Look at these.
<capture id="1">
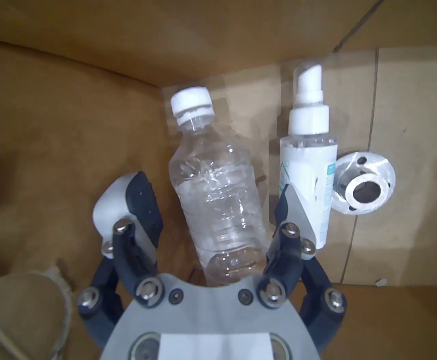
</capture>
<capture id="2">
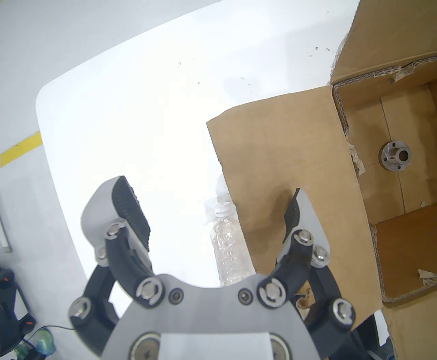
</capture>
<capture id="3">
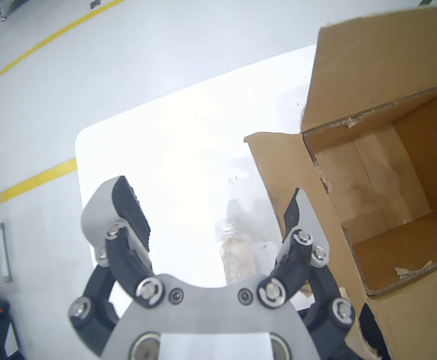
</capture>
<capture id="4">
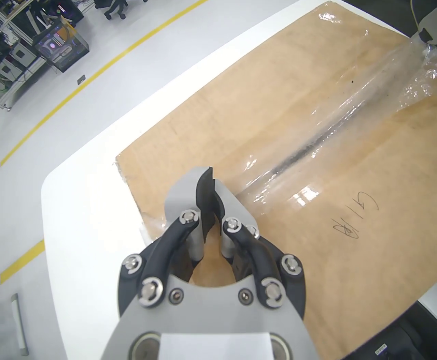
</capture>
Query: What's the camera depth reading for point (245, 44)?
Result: 39.4 cm
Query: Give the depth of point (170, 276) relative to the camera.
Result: 6.7 cm
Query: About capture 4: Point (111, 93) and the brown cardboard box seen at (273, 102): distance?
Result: 184.1 cm
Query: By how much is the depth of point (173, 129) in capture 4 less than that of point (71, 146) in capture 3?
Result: 101.1 cm
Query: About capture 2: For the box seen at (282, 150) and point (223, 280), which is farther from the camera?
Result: Point (223, 280)
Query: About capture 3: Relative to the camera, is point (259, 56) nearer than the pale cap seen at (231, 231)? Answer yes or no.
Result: No
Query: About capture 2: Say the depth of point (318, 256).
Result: 7.9 cm
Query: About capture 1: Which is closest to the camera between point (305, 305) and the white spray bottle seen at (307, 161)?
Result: Point (305, 305)
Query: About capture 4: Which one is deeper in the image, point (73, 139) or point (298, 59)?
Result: Point (73, 139)
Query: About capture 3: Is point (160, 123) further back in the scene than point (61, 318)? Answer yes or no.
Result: No
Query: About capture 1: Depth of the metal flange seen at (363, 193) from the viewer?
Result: 12.9 cm
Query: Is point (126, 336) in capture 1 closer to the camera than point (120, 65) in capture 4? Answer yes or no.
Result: Yes
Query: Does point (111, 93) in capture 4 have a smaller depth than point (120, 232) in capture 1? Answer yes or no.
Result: No
